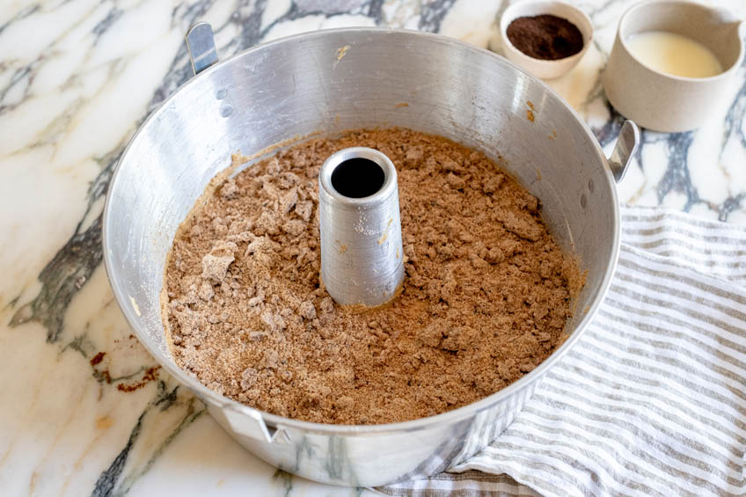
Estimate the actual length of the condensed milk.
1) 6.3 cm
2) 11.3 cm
1

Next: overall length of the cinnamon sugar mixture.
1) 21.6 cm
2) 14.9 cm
1

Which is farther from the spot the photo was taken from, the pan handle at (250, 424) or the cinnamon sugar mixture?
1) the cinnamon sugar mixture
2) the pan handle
1

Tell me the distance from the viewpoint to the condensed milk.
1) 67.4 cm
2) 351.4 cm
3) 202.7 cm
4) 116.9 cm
1

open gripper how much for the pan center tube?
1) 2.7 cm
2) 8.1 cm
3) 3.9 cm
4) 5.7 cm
3

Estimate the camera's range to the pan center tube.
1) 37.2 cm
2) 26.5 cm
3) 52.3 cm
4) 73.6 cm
3

